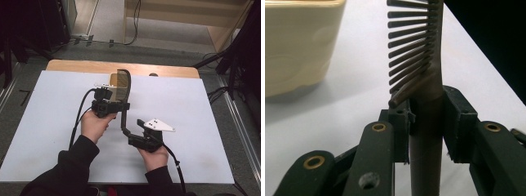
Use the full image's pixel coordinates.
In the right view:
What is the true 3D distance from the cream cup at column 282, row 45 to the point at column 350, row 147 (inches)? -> 4.5in.
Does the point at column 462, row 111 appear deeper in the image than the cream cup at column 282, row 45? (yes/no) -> No.
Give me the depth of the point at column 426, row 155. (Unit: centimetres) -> 9.9cm.
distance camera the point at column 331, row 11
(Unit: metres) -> 0.122m.
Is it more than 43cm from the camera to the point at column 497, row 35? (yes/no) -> Yes.
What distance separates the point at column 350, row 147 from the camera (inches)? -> 7.6in.
